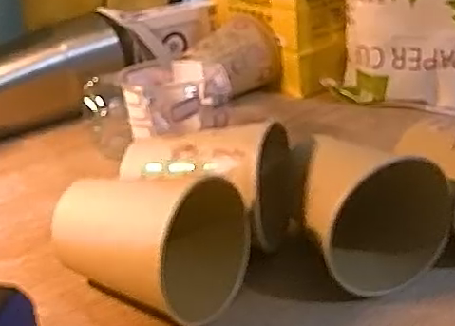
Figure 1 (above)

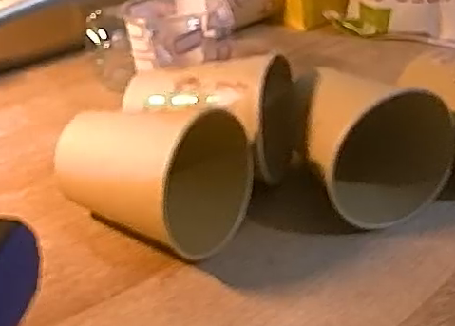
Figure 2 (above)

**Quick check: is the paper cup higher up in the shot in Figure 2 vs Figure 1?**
yes

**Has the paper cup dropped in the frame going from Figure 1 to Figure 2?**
no

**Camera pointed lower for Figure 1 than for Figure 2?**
no

